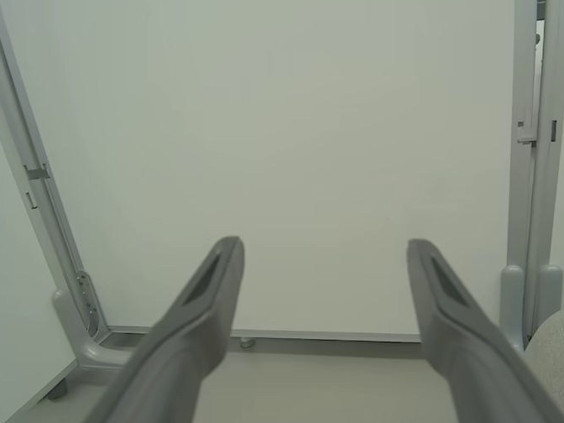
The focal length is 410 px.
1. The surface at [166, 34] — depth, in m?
About 0.756 meters.
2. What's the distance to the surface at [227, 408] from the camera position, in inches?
Maybe 32.4 inches.
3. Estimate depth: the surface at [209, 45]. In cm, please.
It's 74.0 centimeters away.
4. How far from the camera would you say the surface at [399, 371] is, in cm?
About 82.9 centimeters from the camera.
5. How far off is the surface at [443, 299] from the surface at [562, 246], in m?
Straight line: 0.750 meters.
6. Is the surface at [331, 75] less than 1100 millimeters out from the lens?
Yes.
